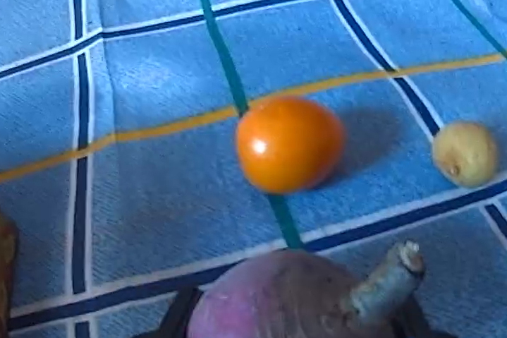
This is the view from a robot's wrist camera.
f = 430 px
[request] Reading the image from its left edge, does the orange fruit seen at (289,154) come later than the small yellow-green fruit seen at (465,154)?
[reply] no
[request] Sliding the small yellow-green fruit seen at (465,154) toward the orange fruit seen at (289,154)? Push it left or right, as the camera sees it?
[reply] left
